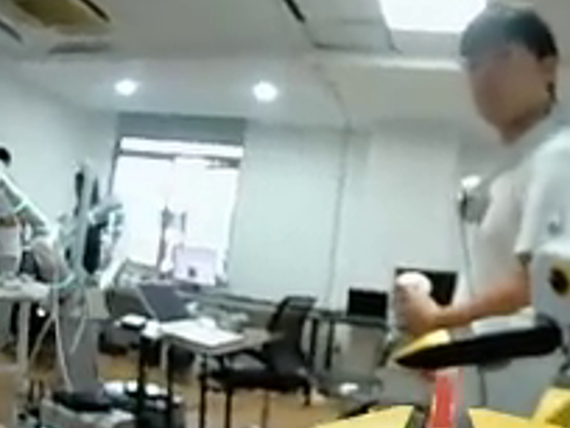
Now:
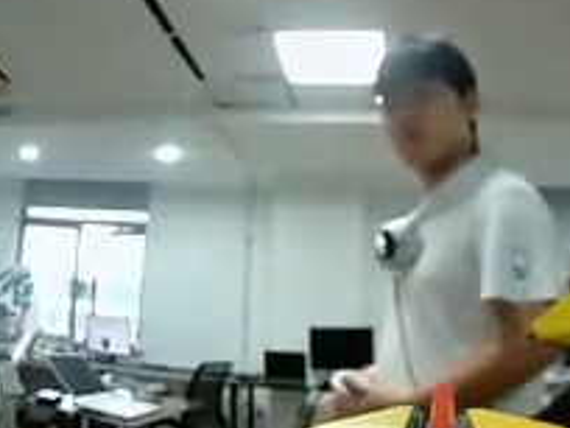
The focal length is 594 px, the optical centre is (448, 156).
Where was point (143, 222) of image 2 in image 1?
[237, 157]
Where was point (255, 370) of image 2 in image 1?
[338, 306]
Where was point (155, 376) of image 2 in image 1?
[239, 306]
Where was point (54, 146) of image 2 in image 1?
[150, 82]
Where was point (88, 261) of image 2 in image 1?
[179, 193]
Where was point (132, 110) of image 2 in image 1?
[230, 49]
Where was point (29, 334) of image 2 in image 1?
[117, 261]
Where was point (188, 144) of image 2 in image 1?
[285, 83]
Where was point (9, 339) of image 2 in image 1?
[98, 267]
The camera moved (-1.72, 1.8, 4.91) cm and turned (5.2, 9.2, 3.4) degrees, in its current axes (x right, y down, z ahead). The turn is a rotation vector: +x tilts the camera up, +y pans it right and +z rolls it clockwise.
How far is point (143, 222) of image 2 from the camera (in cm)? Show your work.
Same point in image 1: (237, 157)
Lens distortion: too large to triangulate
Depth: about 450.1 cm
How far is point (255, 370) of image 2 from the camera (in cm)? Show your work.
Same point in image 1: (338, 306)
Lens distortion: too large to triangulate
Depth: about 423.9 cm
